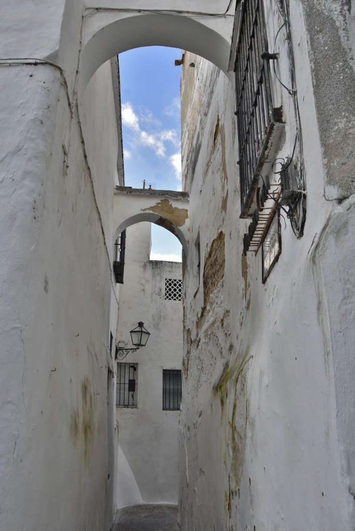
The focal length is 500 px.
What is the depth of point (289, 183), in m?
2.928
